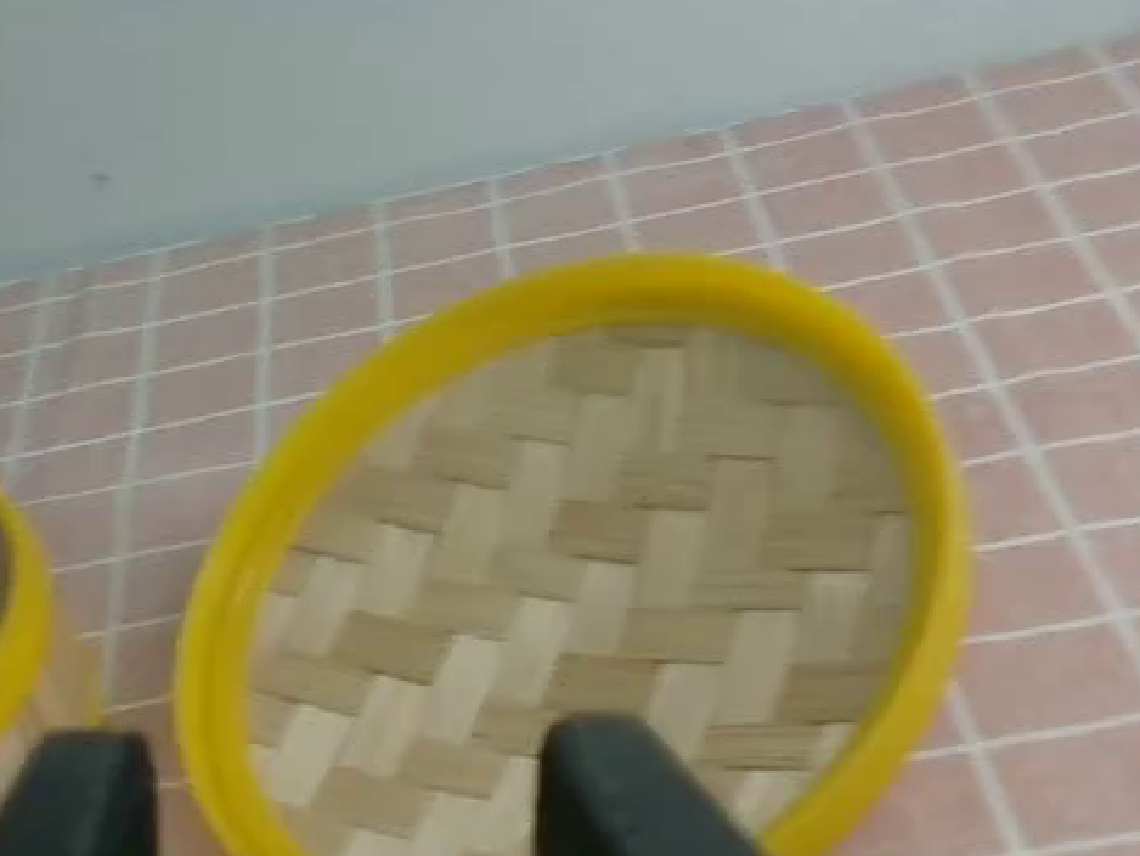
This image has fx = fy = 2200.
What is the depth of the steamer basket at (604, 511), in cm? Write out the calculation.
Actual size ≈ 22.0 cm
Opposite edges: (191, 759), (949, 460)
Apparent size = √((949 − 191)² + (759 − 460)²) = 815 px
Distance = focal length × actual size ÷ apparent size = 2200 × 22.0 ÷ 815 = 59.4 cm
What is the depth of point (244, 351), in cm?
85.1
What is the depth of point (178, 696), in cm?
62.8
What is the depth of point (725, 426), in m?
0.618
